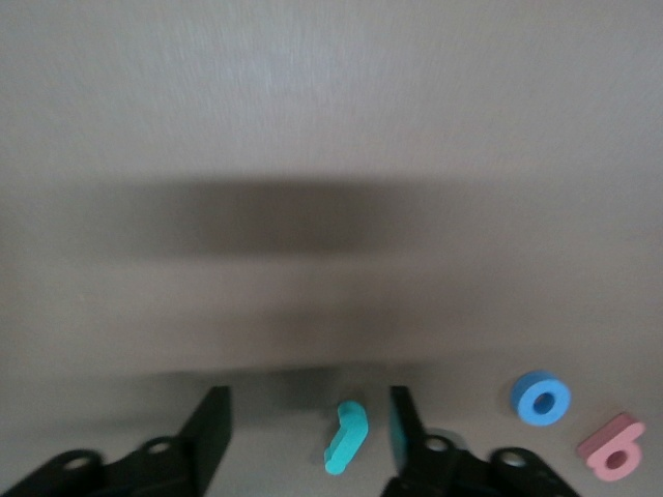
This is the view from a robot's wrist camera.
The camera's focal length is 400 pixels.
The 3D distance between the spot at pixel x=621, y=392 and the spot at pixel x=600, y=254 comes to 7.5 cm.
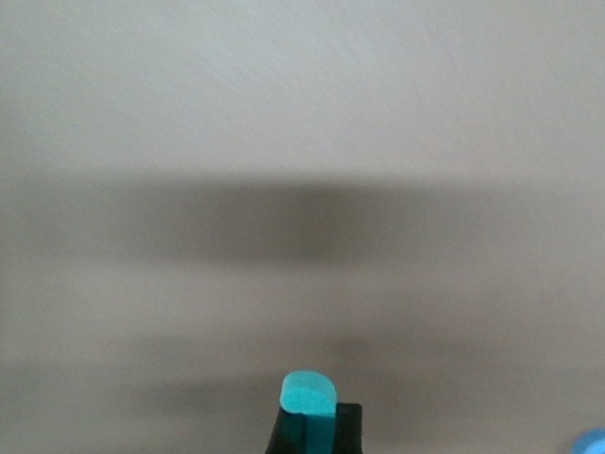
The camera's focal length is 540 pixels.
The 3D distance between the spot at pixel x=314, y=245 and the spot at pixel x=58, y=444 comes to 12.3 cm.
